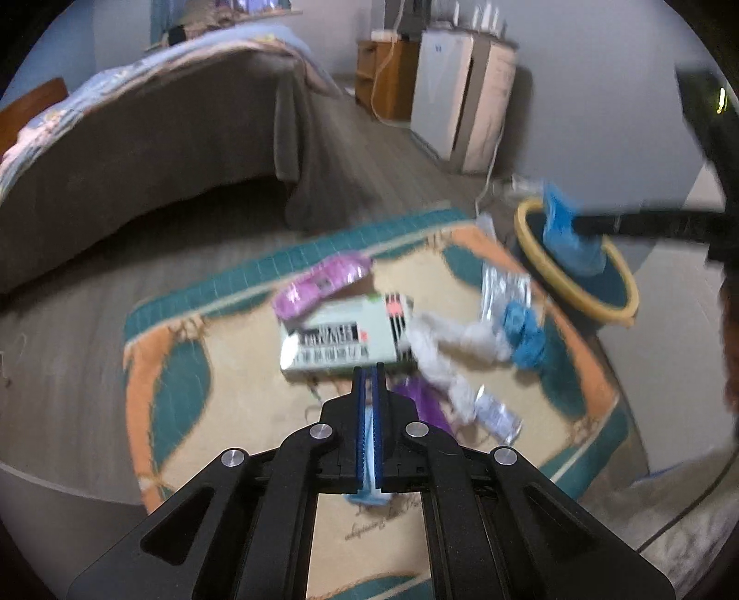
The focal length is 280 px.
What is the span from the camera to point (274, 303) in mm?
267

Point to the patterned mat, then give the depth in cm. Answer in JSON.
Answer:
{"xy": [239, 415], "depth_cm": 22.5}

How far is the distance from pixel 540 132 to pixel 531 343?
0.94 metres

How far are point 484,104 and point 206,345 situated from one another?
108.0 centimetres

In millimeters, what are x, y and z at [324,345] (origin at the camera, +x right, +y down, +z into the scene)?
(-41, 37, 254)

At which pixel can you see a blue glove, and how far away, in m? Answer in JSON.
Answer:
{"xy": [524, 332], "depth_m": 0.246}

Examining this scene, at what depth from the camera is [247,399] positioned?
235 mm

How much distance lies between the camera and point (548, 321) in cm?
29.5

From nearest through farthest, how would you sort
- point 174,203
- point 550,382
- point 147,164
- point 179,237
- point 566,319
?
point 550,382 → point 566,319 → point 147,164 → point 179,237 → point 174,203

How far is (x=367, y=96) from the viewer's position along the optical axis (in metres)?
1.31

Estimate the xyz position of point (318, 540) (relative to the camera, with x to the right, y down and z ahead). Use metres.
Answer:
(-0.041, 0.188, 0.166)

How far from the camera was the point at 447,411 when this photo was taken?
0.24 meters

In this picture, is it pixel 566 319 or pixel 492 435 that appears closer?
pixel 492 435

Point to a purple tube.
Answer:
(422,401)

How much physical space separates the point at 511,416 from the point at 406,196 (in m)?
0.77

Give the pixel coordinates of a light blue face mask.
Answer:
(368, 429)

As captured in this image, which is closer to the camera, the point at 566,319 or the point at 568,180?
the point at 566,319

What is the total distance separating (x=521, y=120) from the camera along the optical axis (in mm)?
802

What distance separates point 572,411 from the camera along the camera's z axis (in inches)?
8.92

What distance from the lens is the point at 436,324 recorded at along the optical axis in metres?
0.26

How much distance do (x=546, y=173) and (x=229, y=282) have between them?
1.02 meters
